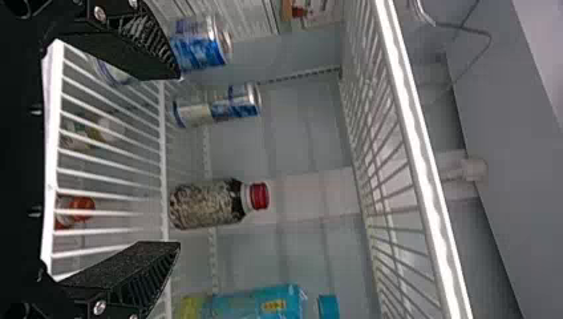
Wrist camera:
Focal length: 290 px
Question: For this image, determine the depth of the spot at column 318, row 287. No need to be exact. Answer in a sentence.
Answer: In camera coordinates, the spot at column 318, row 287 has a depth of 51cm.

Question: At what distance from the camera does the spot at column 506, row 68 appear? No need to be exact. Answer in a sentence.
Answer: In this image, the depth of the spot at column 506, row 68 is roughly 38cm.

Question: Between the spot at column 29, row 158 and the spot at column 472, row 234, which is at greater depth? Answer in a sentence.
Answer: In this photo, of the spot at column 29, row 158 and the spot at column 472, row 234, the more distant one is the spot at column 472, row 234.

